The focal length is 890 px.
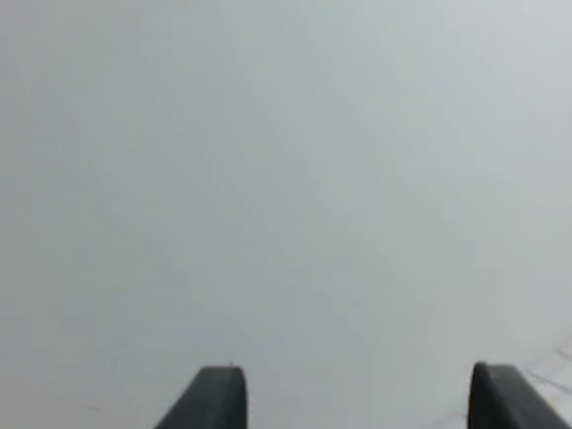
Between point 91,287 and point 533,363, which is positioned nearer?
point 91,287

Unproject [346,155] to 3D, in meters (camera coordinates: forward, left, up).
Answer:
(0.797, -0.054, 0.053)

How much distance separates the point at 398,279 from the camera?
0.85m

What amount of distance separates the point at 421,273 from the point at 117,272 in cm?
30.6

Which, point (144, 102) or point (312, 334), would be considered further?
point (312, 334)

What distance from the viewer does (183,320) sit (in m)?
0.75

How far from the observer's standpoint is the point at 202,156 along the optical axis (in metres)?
0.73

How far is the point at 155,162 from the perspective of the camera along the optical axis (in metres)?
0.71

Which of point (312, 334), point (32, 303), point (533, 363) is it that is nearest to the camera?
point (32, 303)

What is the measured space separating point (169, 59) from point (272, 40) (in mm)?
92

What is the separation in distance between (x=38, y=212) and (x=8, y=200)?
23mm

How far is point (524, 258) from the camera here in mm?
929

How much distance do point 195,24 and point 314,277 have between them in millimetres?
250

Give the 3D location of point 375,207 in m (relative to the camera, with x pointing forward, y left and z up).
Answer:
(0.823, -0.082, 0.006)

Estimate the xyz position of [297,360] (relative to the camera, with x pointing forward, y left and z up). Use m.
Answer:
(0.812, -0.011, -0.132)

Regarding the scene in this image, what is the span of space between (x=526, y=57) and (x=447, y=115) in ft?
0.37

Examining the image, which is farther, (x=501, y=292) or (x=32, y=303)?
(x=501, y=292)

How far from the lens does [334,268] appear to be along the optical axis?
814 mm

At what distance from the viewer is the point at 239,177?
749mm

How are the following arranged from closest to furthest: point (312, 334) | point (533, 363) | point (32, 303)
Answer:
point (32, 303)
point (312, 334)
point (533, 363)

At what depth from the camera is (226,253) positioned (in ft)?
2.48

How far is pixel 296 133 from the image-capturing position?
2.518 ft

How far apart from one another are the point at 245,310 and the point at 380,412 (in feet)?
0.63
